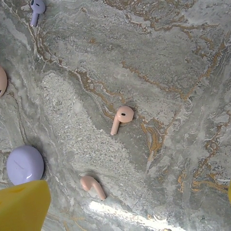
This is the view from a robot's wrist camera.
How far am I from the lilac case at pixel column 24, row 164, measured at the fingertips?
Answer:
~0.18 metres
